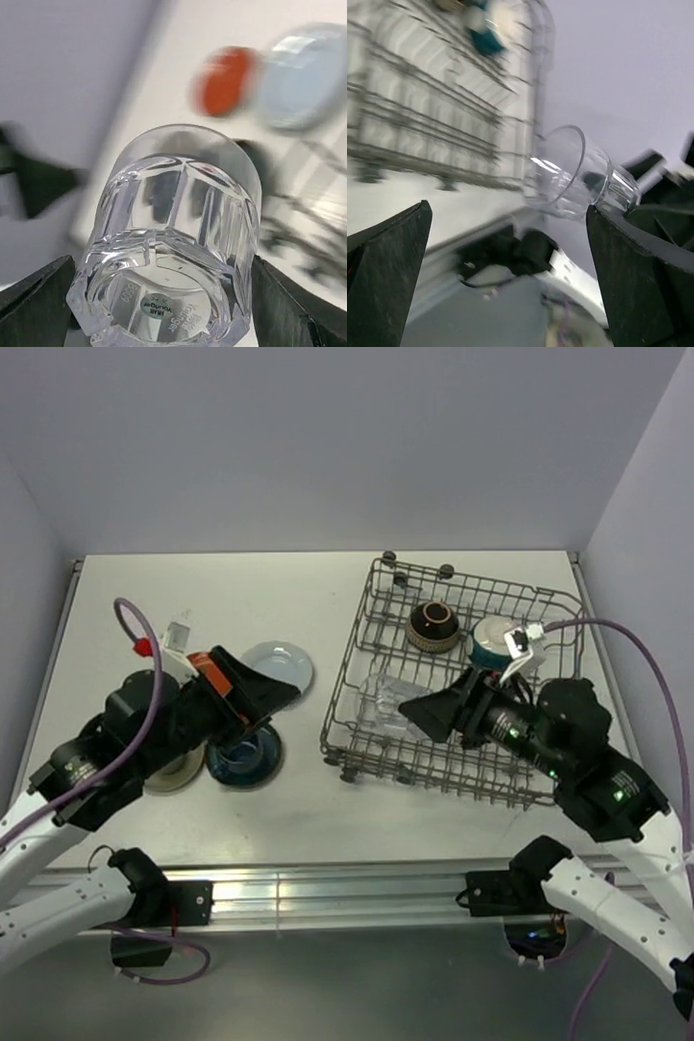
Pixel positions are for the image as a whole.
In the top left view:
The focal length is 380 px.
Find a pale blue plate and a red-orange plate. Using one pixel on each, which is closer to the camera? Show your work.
Pale blue plate: pixel (307, 76), depth ~ 49.7 cm
Red-orange plate: pixel (223, 80), depth ~ 59.7 cm
Compare the depths: 49.7 < 59.7
Closer: pale blue plate
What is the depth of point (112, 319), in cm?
14.3
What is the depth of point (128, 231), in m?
0.132
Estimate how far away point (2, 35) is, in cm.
69.7
